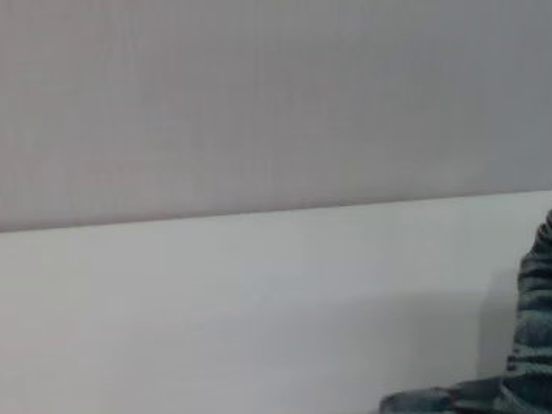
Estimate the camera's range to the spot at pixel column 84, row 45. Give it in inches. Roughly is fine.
12 inches

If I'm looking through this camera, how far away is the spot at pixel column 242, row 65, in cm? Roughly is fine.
30 centimeters

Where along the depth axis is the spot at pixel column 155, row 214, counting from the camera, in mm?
363 millimeters

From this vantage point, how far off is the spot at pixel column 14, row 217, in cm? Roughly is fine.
36 centimeters

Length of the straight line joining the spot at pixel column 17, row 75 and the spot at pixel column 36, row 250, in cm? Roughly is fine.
8 centimeters

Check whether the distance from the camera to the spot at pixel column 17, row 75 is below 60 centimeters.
yes

